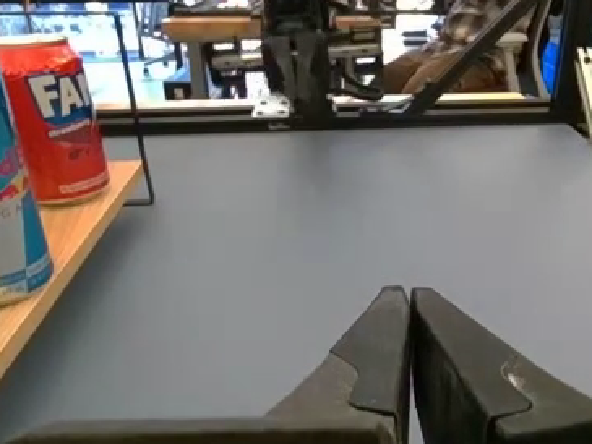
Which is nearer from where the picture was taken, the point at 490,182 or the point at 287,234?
the point at 287,234

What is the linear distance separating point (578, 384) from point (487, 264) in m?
0.138

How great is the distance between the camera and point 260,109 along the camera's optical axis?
0.758 m

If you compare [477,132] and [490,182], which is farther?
[477,132]

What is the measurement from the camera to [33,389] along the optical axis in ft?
1.022

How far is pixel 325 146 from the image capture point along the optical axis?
68.6 centimetres

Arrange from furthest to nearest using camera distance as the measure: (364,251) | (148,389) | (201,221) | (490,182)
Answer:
(490,182) → (201,221) → (364,251) → (148,389)

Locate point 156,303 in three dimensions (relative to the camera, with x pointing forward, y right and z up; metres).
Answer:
(0.385, -0.097, -0.058)

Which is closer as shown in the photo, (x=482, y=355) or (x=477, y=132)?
(x=482, y=355)

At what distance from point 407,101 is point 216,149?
270mm

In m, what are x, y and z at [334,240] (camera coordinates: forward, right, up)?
(0.461, 0.035, -0.016)

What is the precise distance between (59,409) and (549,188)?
488 millimetres

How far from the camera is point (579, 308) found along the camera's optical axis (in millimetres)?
355

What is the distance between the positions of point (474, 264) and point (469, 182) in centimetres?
17.5

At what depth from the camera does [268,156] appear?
659 mm

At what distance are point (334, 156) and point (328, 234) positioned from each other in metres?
0.203

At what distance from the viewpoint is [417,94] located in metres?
0.714

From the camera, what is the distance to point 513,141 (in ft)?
2.232

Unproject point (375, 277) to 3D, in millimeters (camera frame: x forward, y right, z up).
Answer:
(404, 62, -43)

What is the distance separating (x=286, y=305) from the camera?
378 mm

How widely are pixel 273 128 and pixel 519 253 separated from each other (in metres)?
0.418

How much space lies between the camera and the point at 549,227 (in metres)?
0.463

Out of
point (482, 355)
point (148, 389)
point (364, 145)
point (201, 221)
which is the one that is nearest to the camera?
point (482, 355)
